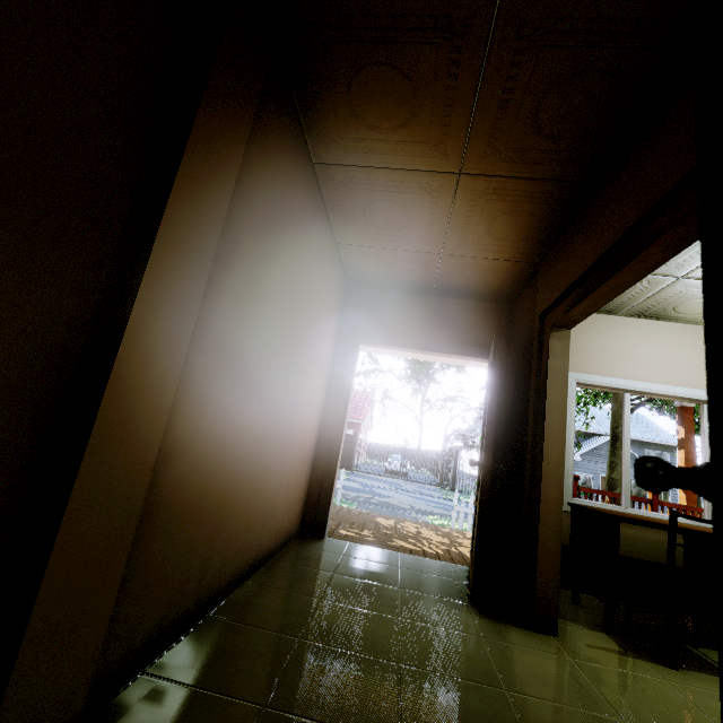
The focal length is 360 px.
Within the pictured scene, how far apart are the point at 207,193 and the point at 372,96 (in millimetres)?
1215

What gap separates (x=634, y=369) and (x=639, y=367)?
0.21ft

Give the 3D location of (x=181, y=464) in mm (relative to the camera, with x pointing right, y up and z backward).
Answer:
(-735, -421, -1474)

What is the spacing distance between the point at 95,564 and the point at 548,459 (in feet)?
8.60

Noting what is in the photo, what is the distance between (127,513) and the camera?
3.72 ft

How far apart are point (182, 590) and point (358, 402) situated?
31380mm

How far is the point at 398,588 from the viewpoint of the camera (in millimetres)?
2715

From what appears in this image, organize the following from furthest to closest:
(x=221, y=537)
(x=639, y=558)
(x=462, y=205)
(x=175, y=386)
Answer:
(x=639, y=558), (x=462, y=205), (x=221, y=537), (x=175, y=386)

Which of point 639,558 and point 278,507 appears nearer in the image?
point 278,507

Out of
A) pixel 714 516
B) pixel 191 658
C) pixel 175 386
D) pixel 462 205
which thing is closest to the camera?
pixel 714 516

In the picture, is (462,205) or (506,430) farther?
(506,430)

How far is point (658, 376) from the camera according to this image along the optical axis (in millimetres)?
3752

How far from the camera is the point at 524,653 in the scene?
206 centimetres

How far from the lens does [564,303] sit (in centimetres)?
262

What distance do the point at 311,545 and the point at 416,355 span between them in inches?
167

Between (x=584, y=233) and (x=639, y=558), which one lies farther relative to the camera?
(x=639, y=558)

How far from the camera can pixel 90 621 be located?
1052mm

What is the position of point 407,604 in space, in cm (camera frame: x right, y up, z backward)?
(31, -164, -244)

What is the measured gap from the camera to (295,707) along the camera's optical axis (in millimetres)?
1352

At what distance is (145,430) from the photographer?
3.82 ft

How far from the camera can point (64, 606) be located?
3.14 feet

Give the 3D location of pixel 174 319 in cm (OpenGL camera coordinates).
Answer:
(-63, 14, -123)

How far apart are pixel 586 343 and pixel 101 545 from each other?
4.34 meters
